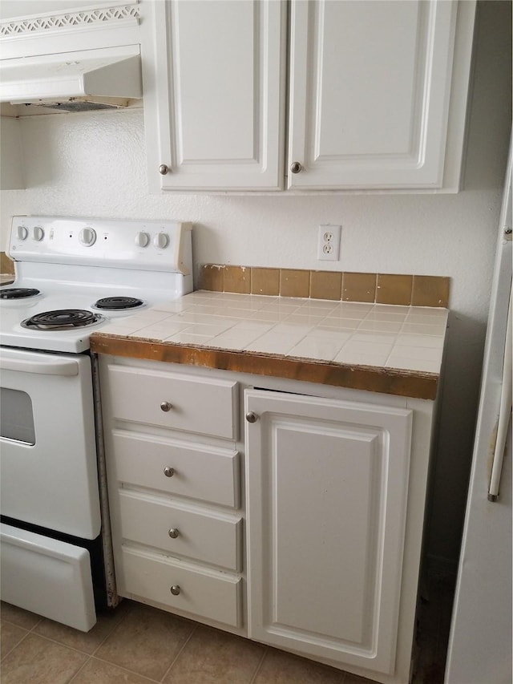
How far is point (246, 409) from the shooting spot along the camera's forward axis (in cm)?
129

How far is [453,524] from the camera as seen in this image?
1812mm

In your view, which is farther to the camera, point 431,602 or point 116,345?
point 431,602

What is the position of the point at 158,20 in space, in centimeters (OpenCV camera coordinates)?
(-26, -87, 146)

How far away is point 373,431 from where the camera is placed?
3.90ft

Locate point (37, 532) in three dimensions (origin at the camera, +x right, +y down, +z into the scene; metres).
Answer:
(-0.67, 0.58, 1.65)

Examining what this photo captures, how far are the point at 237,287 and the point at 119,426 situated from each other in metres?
0.67

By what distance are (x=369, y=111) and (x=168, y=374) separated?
0.82 metres

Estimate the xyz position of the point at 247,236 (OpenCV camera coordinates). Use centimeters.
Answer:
(-3, -36, 186)

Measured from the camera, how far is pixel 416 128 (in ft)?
4.28

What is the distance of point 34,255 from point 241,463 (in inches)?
49.3

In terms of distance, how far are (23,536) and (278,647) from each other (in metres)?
0.80

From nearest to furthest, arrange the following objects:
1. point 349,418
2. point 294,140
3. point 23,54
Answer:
point 349,418 < point 294,140 < point 23,54

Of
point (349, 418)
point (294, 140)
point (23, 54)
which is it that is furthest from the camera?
point (23, 54)

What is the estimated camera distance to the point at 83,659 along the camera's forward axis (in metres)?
1.55

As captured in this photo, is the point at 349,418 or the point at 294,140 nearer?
the point at 349,418

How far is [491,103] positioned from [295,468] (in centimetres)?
111

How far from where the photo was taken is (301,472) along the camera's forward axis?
1.28m

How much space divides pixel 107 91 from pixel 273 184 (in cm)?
51

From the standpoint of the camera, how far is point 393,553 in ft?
4.09

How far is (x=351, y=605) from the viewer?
1327 millimetres

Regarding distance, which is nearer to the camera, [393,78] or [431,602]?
[393,78]

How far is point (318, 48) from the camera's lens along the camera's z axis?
4.38ft
